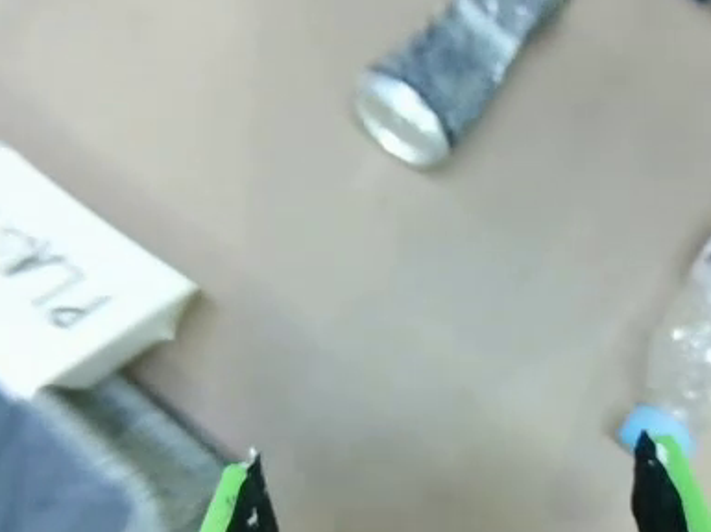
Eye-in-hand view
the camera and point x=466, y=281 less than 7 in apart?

no

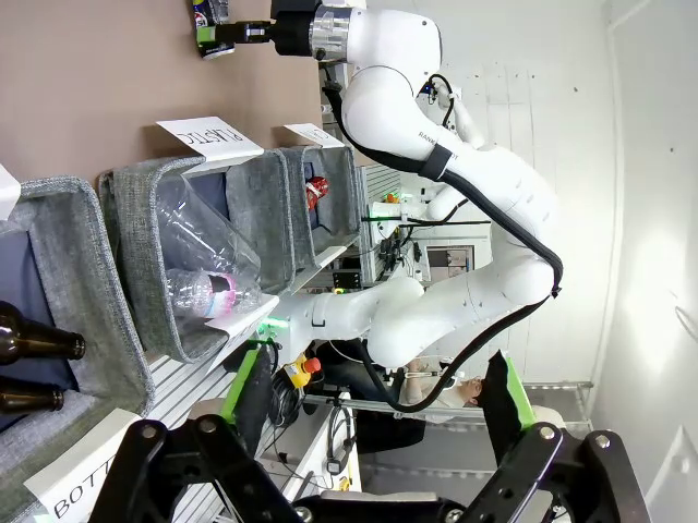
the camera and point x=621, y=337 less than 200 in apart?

yes

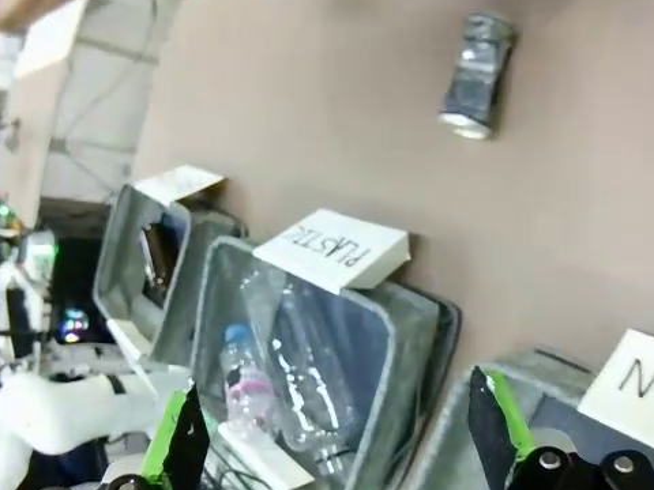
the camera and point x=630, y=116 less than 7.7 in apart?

no

